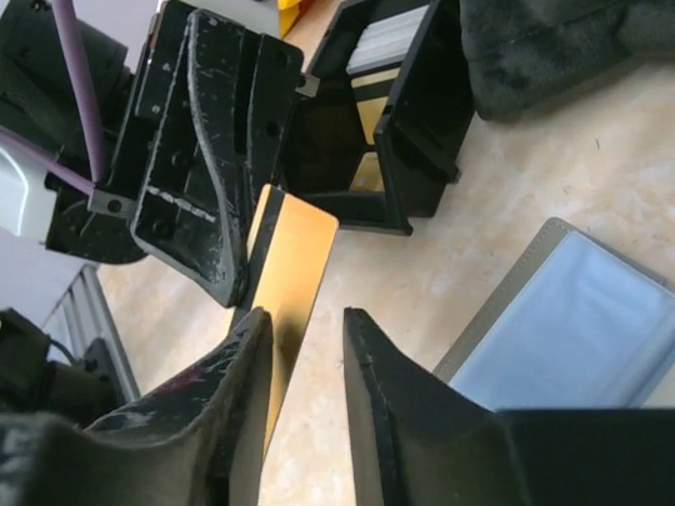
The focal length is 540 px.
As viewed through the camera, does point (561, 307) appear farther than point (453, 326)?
No

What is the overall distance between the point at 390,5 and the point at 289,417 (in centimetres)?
31.2

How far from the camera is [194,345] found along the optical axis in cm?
49.7

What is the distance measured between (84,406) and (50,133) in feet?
1.076

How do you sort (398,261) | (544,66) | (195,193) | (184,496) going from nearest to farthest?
(184,496) → (195,193) → (544,66) → (398,261)

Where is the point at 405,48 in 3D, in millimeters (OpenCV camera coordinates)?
(48, -146, 383)

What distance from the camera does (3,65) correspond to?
25.3cm

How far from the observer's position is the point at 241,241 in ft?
0.597

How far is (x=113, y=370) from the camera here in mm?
572

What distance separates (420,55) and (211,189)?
0.608ft

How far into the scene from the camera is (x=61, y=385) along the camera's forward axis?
1.671ft

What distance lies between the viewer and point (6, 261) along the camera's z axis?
2.455 feet

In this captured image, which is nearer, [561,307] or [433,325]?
[561,307]

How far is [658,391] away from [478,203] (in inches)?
6.19

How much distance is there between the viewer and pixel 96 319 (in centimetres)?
68.1

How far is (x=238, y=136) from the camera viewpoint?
211 mm

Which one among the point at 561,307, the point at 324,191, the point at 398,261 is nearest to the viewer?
the point at 561,307

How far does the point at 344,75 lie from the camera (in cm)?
42.4

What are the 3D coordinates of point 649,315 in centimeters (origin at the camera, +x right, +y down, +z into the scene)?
(13.2, 2.6, 23.1)

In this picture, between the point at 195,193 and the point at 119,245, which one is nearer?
the point at 195,193

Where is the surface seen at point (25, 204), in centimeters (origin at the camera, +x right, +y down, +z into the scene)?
(-18.4, -2.9, 31.1)

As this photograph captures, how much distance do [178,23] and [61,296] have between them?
2.300ft

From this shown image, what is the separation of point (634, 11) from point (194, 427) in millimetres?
288
